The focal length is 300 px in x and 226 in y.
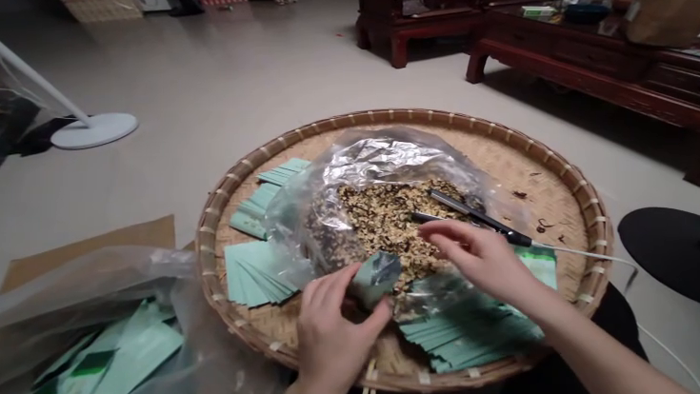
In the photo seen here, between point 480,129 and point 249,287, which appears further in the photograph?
point 480,129

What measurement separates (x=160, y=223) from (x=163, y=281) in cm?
17.3

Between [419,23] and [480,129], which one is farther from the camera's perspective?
[419,23]

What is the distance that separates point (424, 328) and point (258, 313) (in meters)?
0.236

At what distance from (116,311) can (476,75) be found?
1981 millimetres

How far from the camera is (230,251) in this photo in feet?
1.875

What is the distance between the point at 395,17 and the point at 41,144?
2.136 meters

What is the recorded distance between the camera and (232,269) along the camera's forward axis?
542 millimetres

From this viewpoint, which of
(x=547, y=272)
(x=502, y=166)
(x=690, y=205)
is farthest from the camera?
(x=690, y=205)

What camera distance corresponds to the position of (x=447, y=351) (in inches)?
14.65

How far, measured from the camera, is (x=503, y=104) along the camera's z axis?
1571 millimetres

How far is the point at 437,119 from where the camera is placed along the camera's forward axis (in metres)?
0.712

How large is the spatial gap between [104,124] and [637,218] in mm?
2436

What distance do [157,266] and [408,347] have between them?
41.6 centimetres

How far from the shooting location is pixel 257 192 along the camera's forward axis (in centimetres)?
62.0

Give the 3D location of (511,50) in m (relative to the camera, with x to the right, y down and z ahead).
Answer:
(0.821, -0.976, 1.248)

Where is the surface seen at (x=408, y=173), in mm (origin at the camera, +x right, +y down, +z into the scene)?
(102, -54, 503)

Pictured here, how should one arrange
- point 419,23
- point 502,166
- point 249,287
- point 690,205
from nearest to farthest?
point 249,287, point 502,166, point 690,205, point 419,23

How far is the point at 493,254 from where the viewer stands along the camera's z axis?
0.294 m

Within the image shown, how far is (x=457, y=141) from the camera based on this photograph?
70.4 cm

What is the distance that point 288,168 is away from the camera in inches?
27.51

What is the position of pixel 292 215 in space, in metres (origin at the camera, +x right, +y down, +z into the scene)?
(-0.074, 0.028, 0.435)

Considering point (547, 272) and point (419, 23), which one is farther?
point (419, 23)
